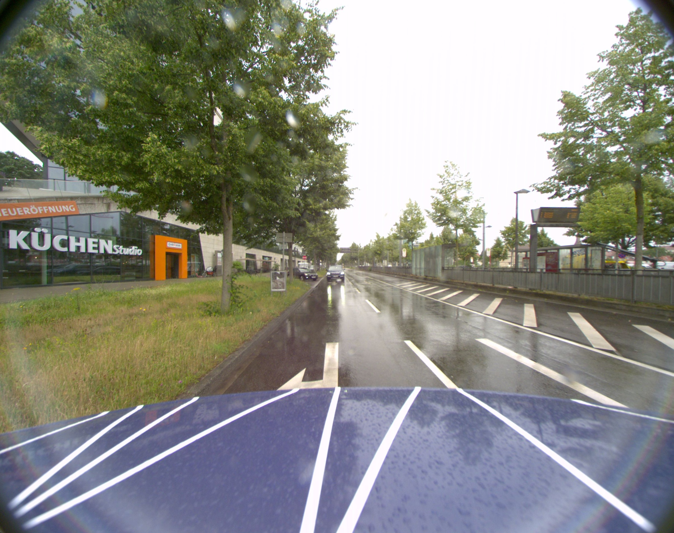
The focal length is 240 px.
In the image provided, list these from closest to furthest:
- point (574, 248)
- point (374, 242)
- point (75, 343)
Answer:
point (75, 343) < point (574, 248) < point (374, 242)

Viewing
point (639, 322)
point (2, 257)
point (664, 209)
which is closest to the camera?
point (639, 322)

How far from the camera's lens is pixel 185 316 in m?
6.77

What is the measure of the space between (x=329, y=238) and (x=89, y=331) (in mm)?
30959

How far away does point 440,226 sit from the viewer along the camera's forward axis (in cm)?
1637

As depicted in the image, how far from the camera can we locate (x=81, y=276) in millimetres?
22252

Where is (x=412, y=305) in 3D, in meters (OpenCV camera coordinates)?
(3.11, 1.49, 9.88)

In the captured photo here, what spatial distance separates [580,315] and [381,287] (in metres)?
10.8

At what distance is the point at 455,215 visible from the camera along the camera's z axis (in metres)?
17.2

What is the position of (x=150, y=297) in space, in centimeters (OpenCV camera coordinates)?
(-765, 114, 966)

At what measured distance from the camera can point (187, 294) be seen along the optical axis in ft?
36.9

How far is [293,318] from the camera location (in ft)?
25.7

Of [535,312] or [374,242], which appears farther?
[374,242]

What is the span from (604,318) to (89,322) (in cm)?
1347

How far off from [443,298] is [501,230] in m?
20.2

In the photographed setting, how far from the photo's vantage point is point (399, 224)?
27.1 meters

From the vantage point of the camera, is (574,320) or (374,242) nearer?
(574,320)

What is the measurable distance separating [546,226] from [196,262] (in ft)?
159

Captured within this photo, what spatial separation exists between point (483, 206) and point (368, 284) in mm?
10173

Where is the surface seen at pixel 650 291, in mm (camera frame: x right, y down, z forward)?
(8063, 583, 6105)

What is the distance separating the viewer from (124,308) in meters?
7.49

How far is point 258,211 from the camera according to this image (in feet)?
27.9

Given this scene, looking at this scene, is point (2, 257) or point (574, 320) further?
point (2, 257)
